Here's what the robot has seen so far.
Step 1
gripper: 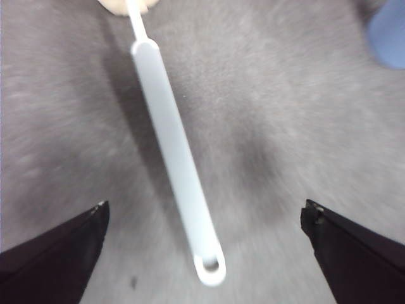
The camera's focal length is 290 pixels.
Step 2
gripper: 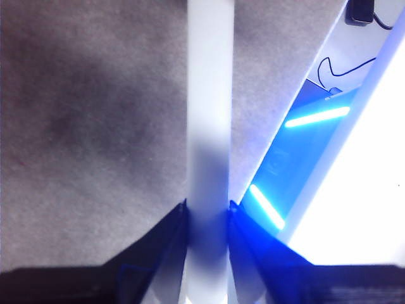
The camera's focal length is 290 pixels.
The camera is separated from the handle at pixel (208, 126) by 11.0 cm.
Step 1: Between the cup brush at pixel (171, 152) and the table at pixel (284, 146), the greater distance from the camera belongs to the table.
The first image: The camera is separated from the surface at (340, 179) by 22.7 cm.
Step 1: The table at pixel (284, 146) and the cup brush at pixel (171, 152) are 9.1 cm apart.
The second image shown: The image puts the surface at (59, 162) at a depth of 19.7 cm.
